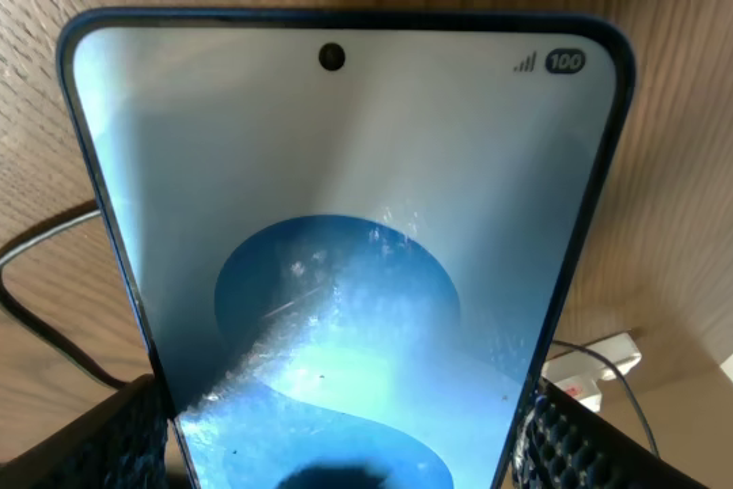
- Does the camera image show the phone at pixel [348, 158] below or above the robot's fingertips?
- In the camera image, the phone at pixel [348, 158] is above the robot's fingertips.
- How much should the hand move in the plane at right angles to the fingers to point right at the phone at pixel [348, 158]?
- I'd say 0.1 centimeters right and 5.6 centimeters up.
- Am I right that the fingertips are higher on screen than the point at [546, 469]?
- Yes.
